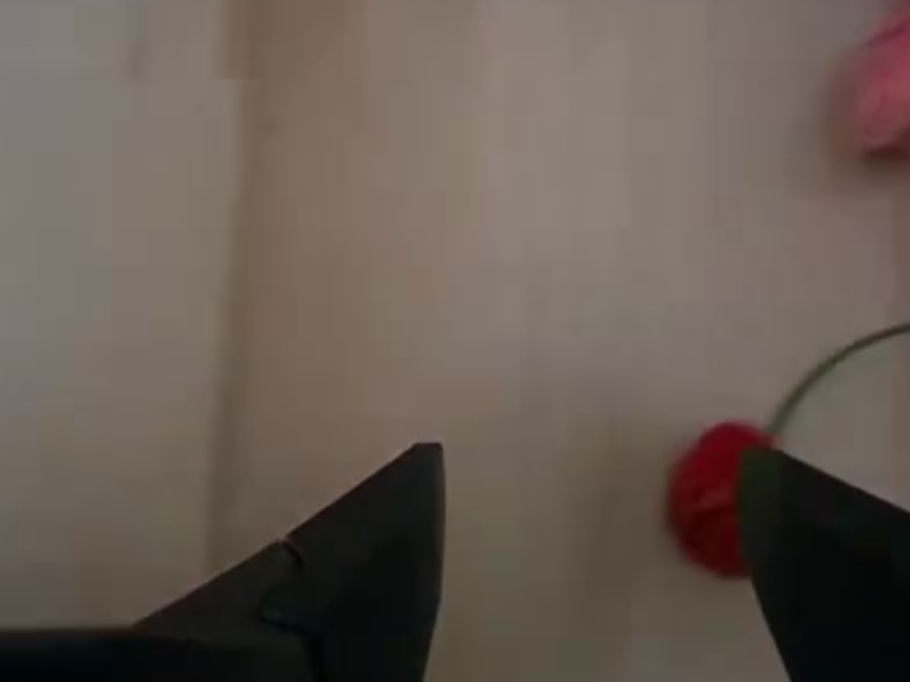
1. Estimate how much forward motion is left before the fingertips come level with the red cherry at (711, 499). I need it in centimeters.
approximately 1.2 centimetres
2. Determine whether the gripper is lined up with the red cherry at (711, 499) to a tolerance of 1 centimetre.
no
